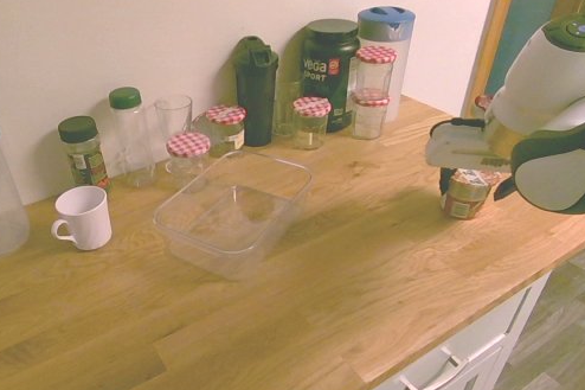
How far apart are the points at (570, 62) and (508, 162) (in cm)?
21.3
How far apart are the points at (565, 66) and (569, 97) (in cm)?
4.5
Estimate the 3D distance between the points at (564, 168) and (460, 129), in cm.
20.3
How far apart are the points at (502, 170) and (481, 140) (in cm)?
7.9
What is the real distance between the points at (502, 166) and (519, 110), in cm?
14.2
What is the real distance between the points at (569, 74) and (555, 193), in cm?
12.9
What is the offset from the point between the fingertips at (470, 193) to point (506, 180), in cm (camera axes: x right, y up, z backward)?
3.5, 1.9, 4.2
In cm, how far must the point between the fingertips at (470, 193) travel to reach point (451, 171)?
9.4
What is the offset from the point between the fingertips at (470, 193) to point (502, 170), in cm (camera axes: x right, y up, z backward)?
-0.6, 3.1, 10.2
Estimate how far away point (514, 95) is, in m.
0.550
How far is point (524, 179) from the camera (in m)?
0.504
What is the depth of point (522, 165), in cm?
49.9
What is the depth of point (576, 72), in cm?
48.7
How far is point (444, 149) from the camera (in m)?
0.673
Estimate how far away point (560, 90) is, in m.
0.509
